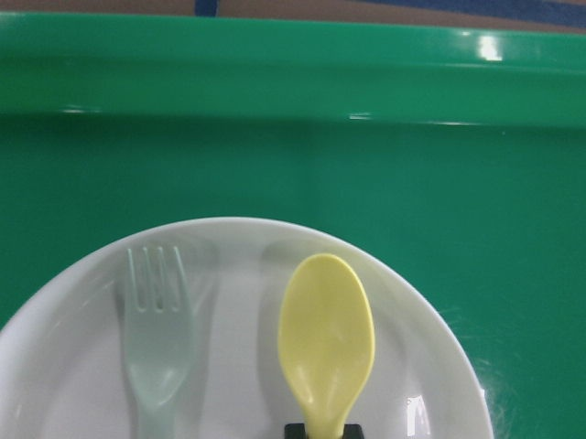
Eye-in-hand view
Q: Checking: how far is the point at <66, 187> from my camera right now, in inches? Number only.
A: 6.3
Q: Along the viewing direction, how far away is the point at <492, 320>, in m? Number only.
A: 0.170
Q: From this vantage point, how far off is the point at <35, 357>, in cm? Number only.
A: 14.9
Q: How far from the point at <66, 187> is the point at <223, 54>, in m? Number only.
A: 0.079
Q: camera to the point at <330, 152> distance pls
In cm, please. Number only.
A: 16.8
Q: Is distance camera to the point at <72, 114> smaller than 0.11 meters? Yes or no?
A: no
